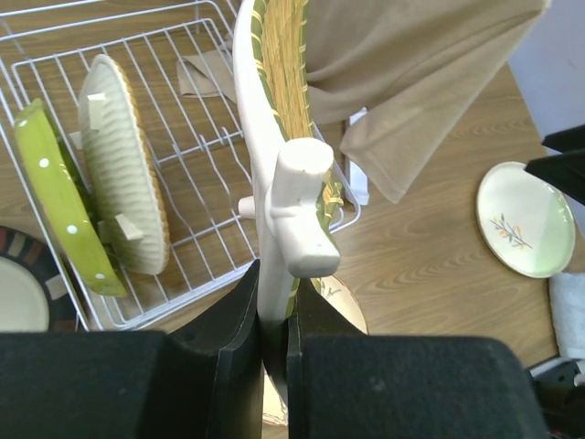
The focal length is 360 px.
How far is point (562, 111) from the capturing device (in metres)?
0.70

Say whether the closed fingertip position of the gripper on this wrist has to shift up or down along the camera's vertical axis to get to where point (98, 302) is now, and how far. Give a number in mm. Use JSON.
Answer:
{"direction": "down", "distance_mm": 74}

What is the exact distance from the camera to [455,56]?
0.873ft

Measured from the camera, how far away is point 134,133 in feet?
0.93

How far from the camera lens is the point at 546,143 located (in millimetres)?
430

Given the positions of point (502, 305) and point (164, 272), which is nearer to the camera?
point (164, 272)

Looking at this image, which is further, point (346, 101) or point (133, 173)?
point (346, 101)

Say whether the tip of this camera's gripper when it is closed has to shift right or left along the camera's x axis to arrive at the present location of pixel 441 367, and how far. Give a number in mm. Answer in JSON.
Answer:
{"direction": "right", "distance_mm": 19}

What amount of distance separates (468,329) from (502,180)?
277 millimetres

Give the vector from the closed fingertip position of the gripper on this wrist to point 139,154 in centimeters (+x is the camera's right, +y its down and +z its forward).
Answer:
(-11.8, -7.5, 13.6)

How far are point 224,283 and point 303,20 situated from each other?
0.35 meters

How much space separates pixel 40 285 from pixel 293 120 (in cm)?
38.6

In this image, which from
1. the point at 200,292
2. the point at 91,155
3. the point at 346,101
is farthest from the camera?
the point at 200,292

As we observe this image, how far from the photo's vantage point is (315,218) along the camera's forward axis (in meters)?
0.07

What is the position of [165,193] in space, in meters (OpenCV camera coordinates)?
(-0.173, -0.041, 0.478)

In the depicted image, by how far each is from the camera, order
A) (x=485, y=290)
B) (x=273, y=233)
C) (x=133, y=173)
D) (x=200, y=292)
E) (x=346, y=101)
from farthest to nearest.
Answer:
(x=485, y=290) → (x=200, y=292) → (x=346, y=101) → (x=133, y=173) → (x=273, y=233)

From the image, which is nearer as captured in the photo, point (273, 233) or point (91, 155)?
point (273, 233)

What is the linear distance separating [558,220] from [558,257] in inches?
2.82

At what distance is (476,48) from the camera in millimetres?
249

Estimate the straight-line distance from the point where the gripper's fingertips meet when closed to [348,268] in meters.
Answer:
0.39

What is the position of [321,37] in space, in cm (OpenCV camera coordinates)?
(2.9, -20.4, 39.0)

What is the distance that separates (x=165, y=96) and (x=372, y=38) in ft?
1.05

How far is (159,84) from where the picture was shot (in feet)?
1.69

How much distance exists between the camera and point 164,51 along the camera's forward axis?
1.731 ft

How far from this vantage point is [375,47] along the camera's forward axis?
32.1 cm

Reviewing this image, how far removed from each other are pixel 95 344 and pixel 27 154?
0.29m

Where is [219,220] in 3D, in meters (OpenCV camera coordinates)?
(-0.102, -0.004, 0.488)
